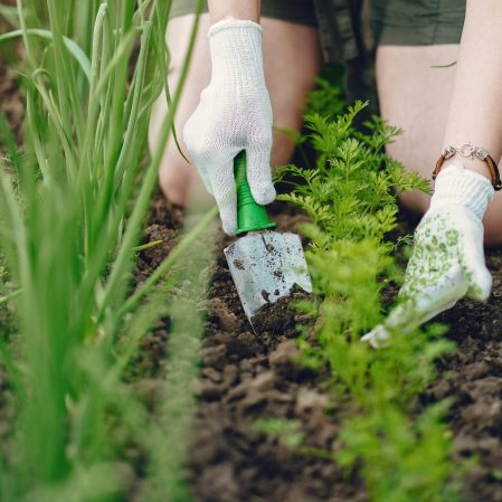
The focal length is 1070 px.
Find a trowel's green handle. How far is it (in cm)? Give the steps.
Position in the image: (247, 201)
Edge pixels: (237, 154), (255, 229)
Span in the image = √((255 - 237)² + (229 - 154)²) = 77 px
Real span ≈ 7.3 cm
Distance from the camera = focal length × real span / span in the image = 1070 × 7.3 / 77 = 101.4 cm
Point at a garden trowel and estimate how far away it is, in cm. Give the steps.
Position in the image: (262, 252)
Edge pixels: (237, 155), (275, 301)
Span in the image = √((275 - 237)² + (301 - 155)²) = 151 px
Real span ≈ 13.9 cm
Distance from the camera = focal length × real span / span in the image = 1070 × 13.9 / 151 = 98.5 cm
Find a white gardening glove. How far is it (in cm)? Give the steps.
Position in the image: (233, 119)
Edge pixels: (230, 233), (235, 20)
Span in the image = √((235 - 230)² + (233 - 20)²) = 213 px
Real span ≈ 21.2 cm
Distance from the camera = focal length × real span / span in the image = 1070 × 21.2 / 213 = 106.5 cm
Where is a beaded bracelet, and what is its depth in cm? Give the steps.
Position in the image: (471, 154)
Edge pixels: (442, 152), (498, 169)
Span in the image = √((498 - 442)² + (169 - 152)²) = 59 px
Real span ≈ 5.6 cm
Distance from the camera = focal length × real span / span in the image = 1070 × 5.6 / 59 = 101.6 cm
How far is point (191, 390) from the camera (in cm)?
86.3
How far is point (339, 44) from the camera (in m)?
1.325
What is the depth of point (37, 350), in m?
0.750
